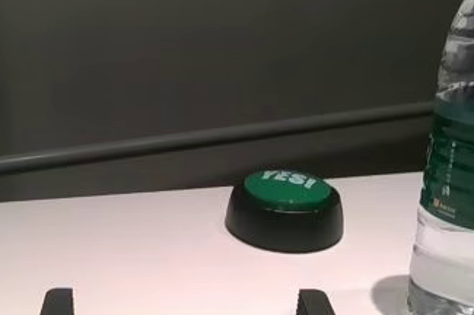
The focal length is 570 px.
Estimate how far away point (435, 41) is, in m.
1.059
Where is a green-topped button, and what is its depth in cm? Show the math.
Location: (282, 210)
Edges: (228, 210), (340, 210)
Size in the image = 340 − 228 = 112 px
Actual size ≈ 7.8 cm
Distance = focal length × actual size ÷ size in the image = 570 × 7.8 ÷ 112 = 39.7 cm
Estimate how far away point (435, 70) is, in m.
1.081
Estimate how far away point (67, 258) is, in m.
0.385
